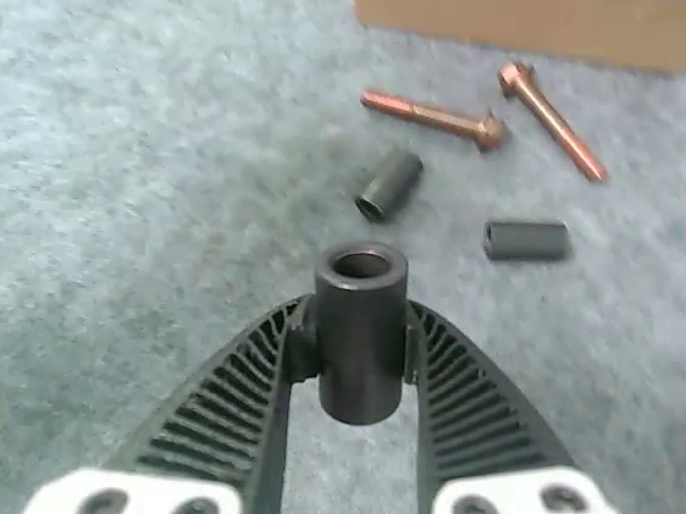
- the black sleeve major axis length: 4.2 cm
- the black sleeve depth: 11.1 cm
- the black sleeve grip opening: 1.9 cm
